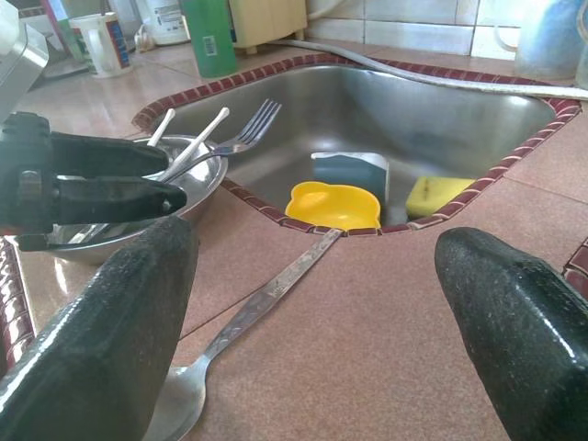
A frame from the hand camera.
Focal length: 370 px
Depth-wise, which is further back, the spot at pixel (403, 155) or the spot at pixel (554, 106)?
The spot at pixel (403, 155)

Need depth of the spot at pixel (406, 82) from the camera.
0.487 m

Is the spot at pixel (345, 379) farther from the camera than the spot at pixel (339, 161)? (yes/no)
No

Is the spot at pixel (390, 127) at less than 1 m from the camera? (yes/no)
Yes

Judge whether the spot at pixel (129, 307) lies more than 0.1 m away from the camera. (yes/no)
No

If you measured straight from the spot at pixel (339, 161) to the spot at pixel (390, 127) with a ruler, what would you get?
0.123 m

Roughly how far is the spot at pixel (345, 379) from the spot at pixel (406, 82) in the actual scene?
0.437 m

